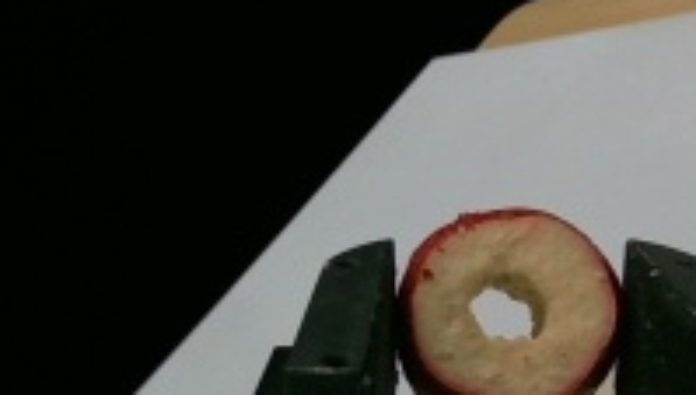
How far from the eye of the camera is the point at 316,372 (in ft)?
0.229

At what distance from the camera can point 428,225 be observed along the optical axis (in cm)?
42.7

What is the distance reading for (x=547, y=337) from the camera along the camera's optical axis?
0.259 ft

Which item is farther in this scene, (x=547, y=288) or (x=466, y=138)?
(x=466, y=138)

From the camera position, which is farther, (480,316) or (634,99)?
(634,99)

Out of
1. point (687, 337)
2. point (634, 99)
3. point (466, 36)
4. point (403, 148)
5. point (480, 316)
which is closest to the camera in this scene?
point (687, 337)

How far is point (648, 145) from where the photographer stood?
347mm

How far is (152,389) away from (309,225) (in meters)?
0.148

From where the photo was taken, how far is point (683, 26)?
1.327 feet

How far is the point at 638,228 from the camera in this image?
308 mm

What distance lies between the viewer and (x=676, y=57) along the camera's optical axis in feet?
1.267

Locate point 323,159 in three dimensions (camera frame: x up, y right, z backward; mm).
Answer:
(63, -36, -1293)

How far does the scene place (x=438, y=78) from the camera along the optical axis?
58.2 centimetres

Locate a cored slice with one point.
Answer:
[508,319]

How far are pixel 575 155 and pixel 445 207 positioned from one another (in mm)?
81

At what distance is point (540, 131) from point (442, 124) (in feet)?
0.338

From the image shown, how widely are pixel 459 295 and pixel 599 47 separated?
406mm

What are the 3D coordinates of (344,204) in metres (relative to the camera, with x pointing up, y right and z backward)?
(-0.005, -0.001, -0.523)
